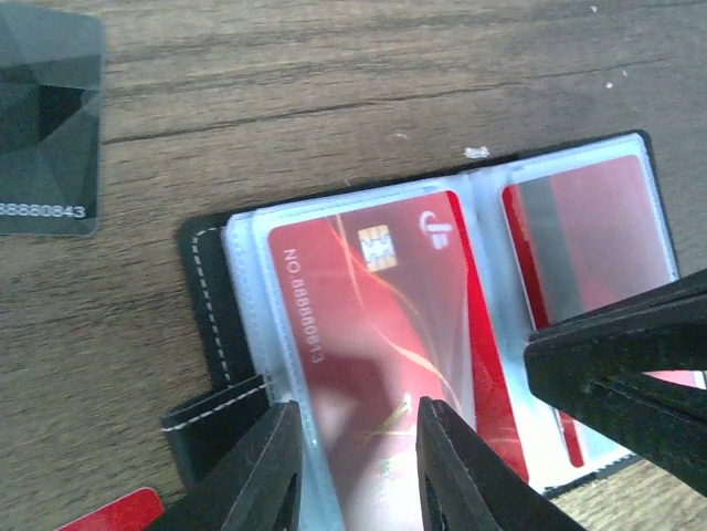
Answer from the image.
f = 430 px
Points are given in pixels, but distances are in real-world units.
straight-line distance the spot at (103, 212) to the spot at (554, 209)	123 millimeters
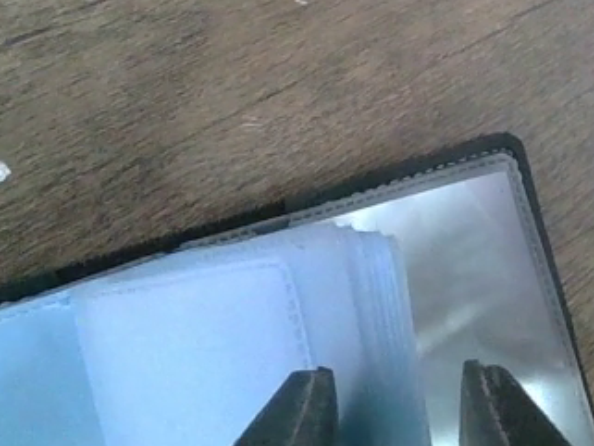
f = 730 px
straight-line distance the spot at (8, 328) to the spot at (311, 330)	53 millimeters
